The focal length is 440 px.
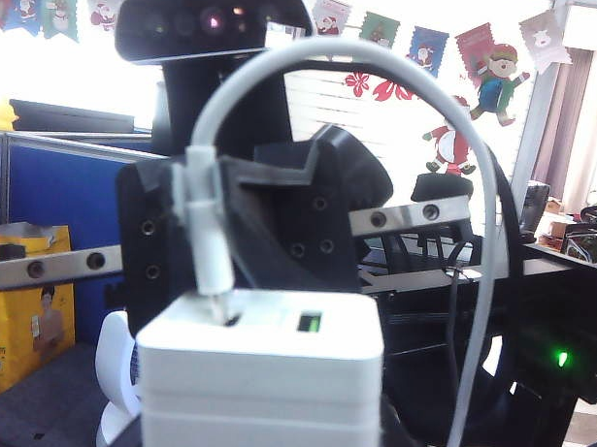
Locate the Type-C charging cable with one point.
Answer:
(379,63)

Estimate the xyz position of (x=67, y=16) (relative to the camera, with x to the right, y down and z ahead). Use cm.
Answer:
(-89.8, -80.5, 174.6)

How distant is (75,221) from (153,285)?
29.66 inches

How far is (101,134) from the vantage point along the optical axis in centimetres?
113.0

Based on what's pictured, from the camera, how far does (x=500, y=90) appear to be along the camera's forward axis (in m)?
1.627

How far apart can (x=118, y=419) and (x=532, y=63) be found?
1.706 metres

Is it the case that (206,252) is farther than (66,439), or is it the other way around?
(66,439)

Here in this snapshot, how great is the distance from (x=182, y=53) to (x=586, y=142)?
12.589 feet

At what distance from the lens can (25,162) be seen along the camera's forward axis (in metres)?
0.806

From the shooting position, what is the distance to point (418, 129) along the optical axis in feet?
5.468

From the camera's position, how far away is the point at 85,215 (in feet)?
2.673

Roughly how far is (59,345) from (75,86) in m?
1.342

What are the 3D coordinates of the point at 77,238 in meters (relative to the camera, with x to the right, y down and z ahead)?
(-0.406, 0.027, 0.824)

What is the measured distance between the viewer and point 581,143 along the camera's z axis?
3275 millimetres

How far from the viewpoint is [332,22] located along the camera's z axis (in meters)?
1.620

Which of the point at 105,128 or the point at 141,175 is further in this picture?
the point at 105,128

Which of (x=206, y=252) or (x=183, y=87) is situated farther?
(x=183, y=87)

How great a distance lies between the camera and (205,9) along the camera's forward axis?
17.3 centimetres
